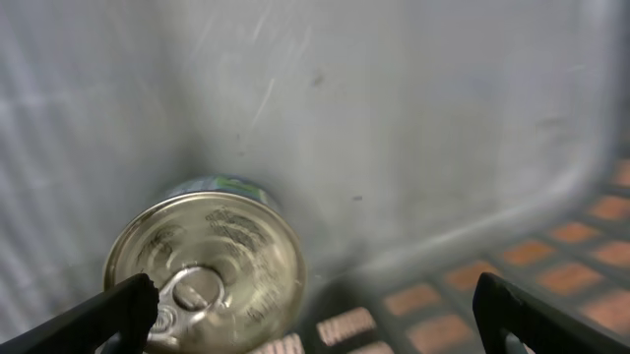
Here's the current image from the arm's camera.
The camera depth at the point at (525, 212) is 19.6 cm.
The real-world distance between the point at (36, 277) and the point at (596, 95) is approximately 31.7 cm.
Seen from the camera, the point at (133, 252) lies at a depth of 11.7 cm.
Relative to the camera, the point at (313, 146) sits at a depth of 16.1 cm.
The depth of the point at (36, 277) is 14.3 cm.
Along the optical axis, the point at (391, 86) is offset behind the point at (90, 104) by 3.2 cm.
Relative to the camera, the point at (596, 95) sits at a depth of 19.3 cm.
